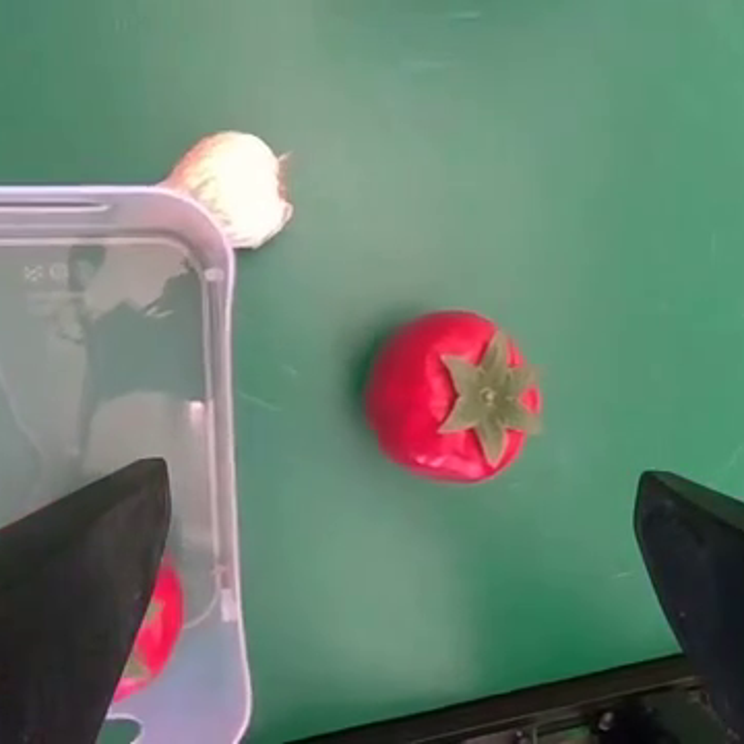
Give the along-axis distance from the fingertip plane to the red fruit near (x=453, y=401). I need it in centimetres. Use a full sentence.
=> The approach depth from the fingertips to the red fruit near (x=453, y=401) is about 13.1 cm.
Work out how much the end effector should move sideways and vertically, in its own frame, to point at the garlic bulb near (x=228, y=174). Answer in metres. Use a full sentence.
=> The in-plane displacement from the gripper axis to the garlic bulb near (x=228, y=174) amounts to 0.055 m to the left and 0.039 m up.
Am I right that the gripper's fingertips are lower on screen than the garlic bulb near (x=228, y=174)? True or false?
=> True.
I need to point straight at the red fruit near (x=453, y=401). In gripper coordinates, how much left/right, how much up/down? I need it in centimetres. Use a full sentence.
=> To center the red fruit near (x=453, y=401) on the tool axis, the gripper moves 2.8 cm to the right and 3.9 cm down.
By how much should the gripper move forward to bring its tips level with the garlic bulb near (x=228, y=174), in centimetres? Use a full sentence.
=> The approach-axis offset between the TCP and the garlic bulb near (x=228, y=174) is 16.2 cm.
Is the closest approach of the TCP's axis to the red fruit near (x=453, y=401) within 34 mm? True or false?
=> false
